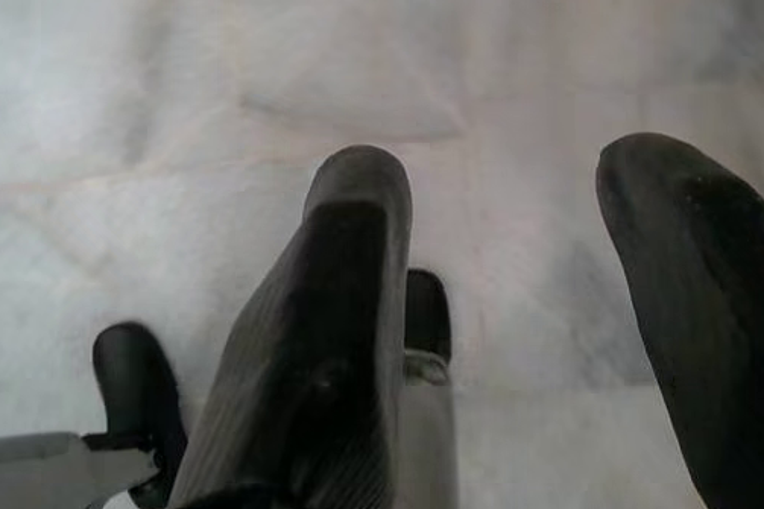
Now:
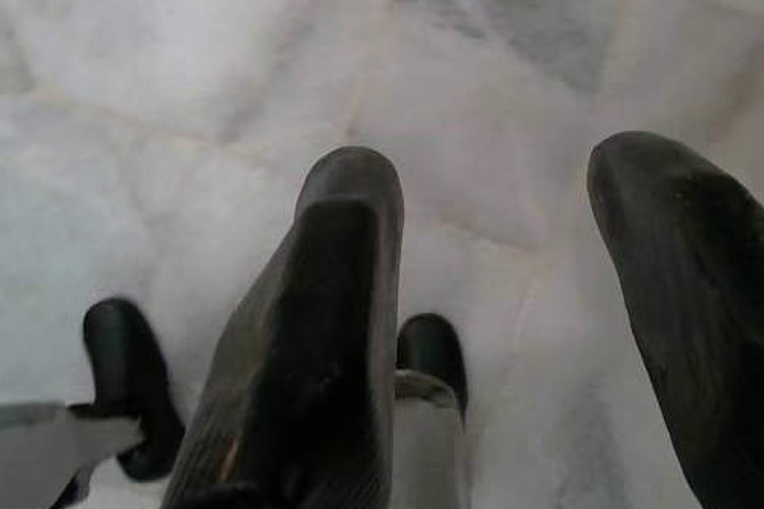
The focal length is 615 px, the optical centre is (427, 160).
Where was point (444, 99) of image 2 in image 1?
[316, 37]
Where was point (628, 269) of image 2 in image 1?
on the gripper
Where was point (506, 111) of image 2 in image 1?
[377, 23]
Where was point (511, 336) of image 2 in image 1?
[470, 218]
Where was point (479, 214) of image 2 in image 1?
[393, 124]
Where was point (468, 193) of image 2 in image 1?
[375, 110]
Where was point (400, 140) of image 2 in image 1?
[293, 90]
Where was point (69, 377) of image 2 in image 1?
hidden
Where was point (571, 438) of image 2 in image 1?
[563, 282]
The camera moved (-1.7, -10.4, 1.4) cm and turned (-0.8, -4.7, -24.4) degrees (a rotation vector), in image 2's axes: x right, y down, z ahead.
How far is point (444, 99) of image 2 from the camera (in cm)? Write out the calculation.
In image 1: (316, 37)
Lens distortion: small
With the camera's turn undone = (316, 37) rotated by (0.8, 4.7, 24.4) degrees = (428, 5)
Shift in y = 5 − 99 = -94 px
Pixels from centre = 5 − 160 = -155 px
Depth = (focal length × move down − pixels from centre × move ahead) / shift = (615 × (-10.4) − (-155) × 1.4) / (-94) = (-6396 − (-217)) / (-94) = -6179 / (-94) = 65.7 cm
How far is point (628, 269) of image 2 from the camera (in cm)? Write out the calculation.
In image 1: it moves with the camera, so can't triangulate
Depth ≈ 8.4 cm
